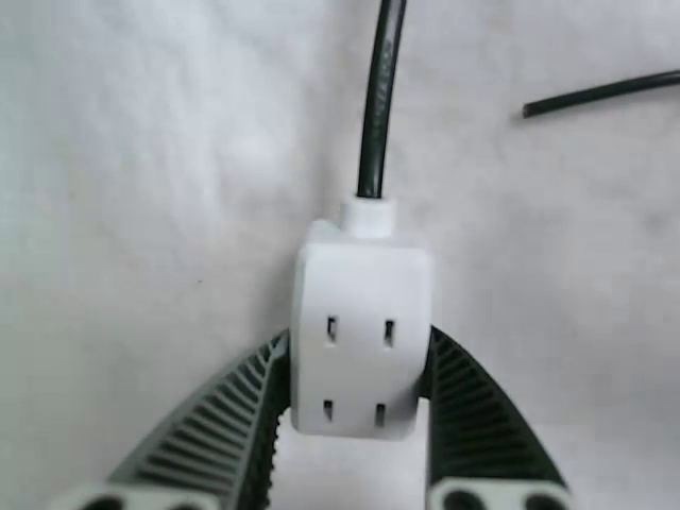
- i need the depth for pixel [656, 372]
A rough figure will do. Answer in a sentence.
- The z-distance from the camera to pixel [656, 372] is 12 centimetres.
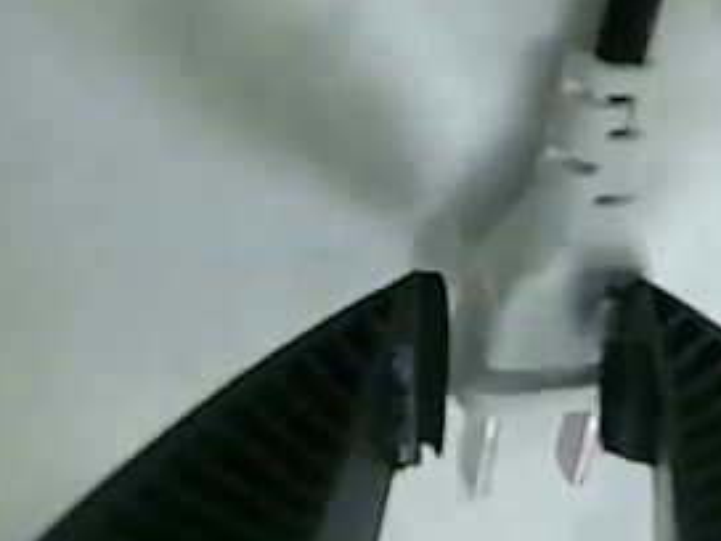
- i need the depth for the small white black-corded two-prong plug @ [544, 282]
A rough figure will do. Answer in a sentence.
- The z-distance from the camera to the small white black-corded two-prong plug @ [544, 282] is 12 centimetres.
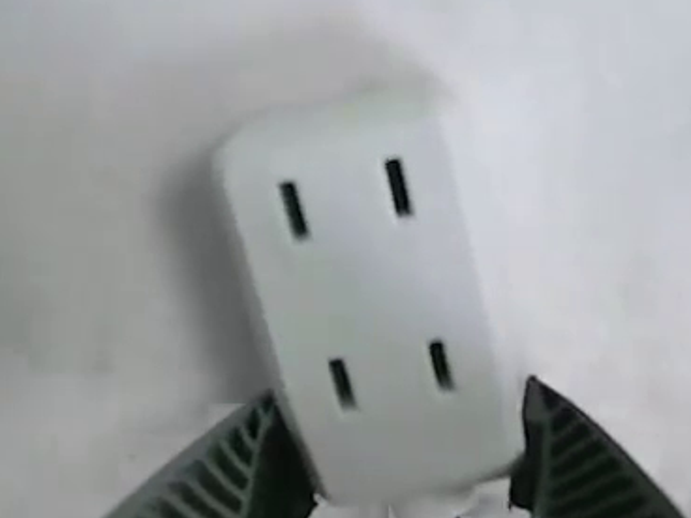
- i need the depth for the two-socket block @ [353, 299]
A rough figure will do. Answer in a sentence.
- The z-distance from the camera to the two-socket block @ [353, 299] is 10 centimetres.
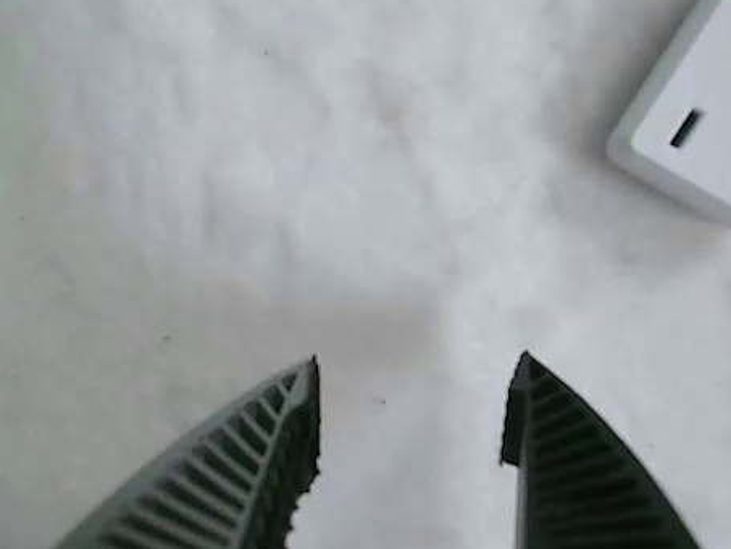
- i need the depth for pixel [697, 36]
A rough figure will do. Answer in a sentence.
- The z-distance from the camera to pixel [697, 36] is 12 centimetres.
